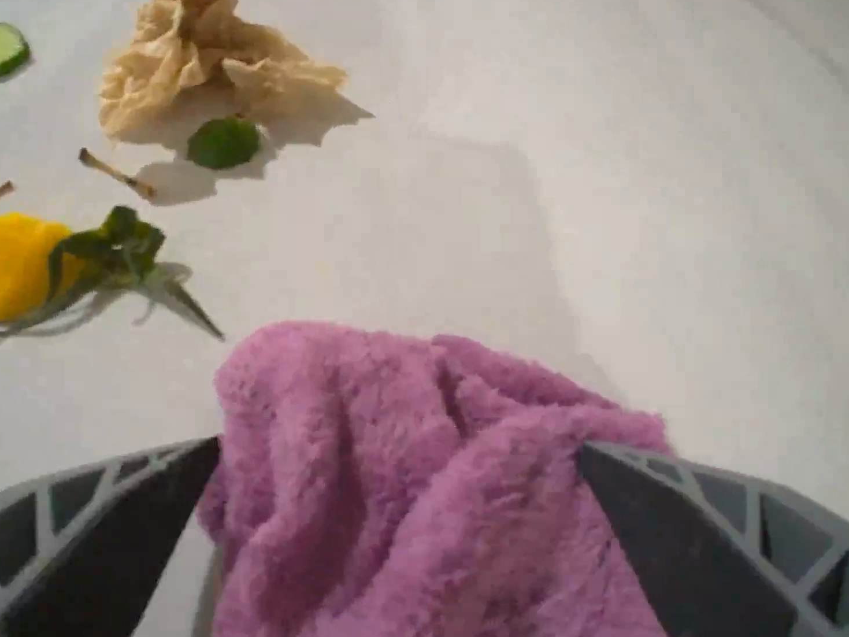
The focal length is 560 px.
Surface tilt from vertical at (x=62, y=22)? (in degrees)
90

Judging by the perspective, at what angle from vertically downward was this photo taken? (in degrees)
33

